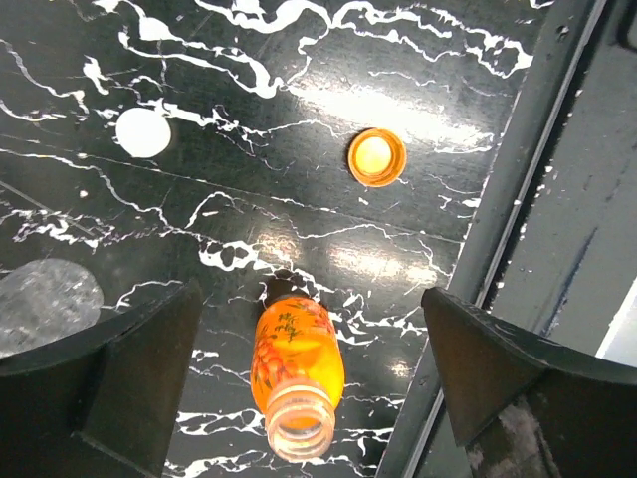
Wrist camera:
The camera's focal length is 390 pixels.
What's nearer the camera in this picture, the surface at 162,133 or the surface at 383,302? Answer in a sentence.

The surface at 162,133 is closer to the camera.

For this image, determine the depth of the surface at 32,238. I need it in millimetres. Tell me briefly.

Around 281 millimetres.

Say the depth of the surface at 106,55. I need it in millimetres. Tell me briefly.

Looks like 248 millimetres.

